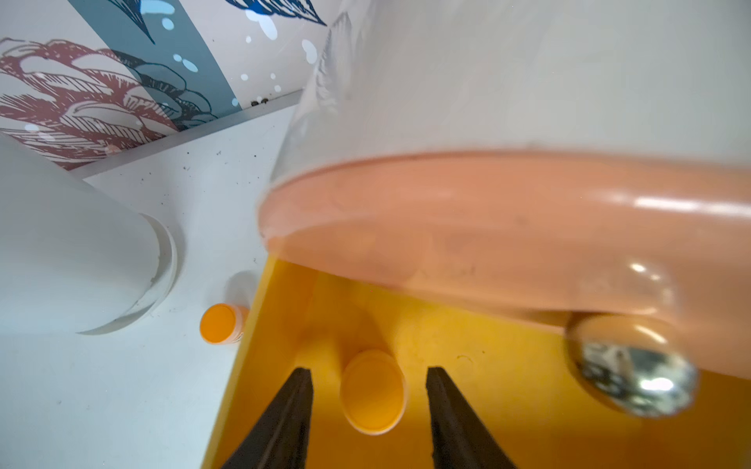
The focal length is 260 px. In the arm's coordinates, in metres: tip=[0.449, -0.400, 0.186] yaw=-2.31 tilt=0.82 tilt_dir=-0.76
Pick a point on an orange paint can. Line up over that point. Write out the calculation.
Orange paint can: at (372, 392)
Going straight down, the gripper lands at: (368, 348)
Offset right in the image ≈ 0.002 m
Offset up in the image ≈ -0.011 m
Image right, in the arm's axes = (cos(yaw), sin(yaw)) = (cos(-2.31), sin(-2.31)) = (-0.674, -0.739)
Image up, in the arm's axes = (-sin(yaw), cos(yaw)) = (0.739, -0.674)
Move = offset right × image right + offset up × image up = 0.002 × (-0.674, -0.739) + (-0.011) × (0.739, -0.674) = (-0.009, 0.006) m
New position = tip + move = (0.449, -0.400) + (-0.009, 0.006) = (0.440, -0.394) m
Length of the move = √((-0.009)² + 0.006²) = 0.011 m
Lined up to begin with (within 0.02 m)? 0.011 < 0.02, so yes
